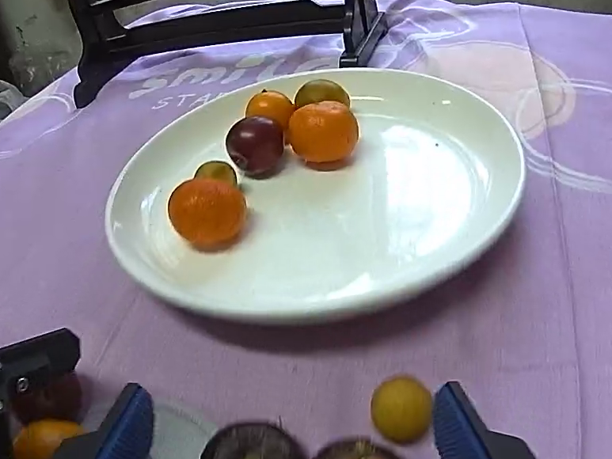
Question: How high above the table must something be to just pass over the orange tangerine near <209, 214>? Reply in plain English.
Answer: It reaches 1.6 inches.

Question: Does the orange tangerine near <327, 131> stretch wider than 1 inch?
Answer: yep

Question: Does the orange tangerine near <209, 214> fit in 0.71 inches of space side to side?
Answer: nope

